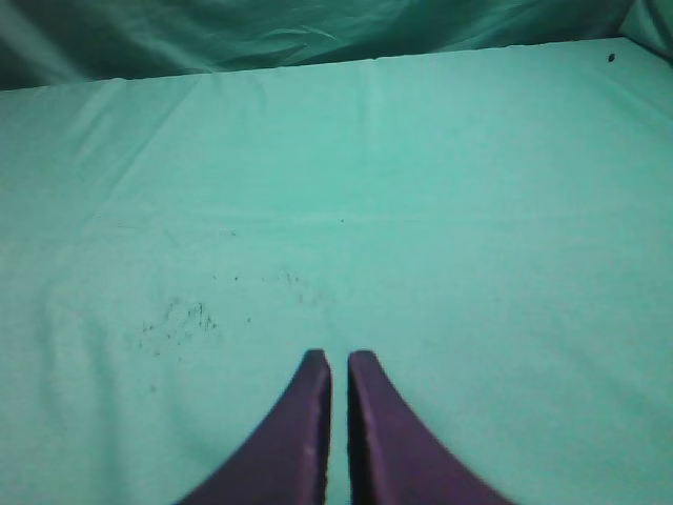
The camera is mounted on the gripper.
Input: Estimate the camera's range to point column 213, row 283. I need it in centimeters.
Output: about 35.4 cm
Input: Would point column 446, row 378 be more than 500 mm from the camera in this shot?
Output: no
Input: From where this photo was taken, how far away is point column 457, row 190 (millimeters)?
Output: about 398 mm
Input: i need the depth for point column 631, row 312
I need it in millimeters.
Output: about 284 mm
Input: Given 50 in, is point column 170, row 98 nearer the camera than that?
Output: yes
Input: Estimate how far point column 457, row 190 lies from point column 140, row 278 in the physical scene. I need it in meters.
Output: about 0.243 m
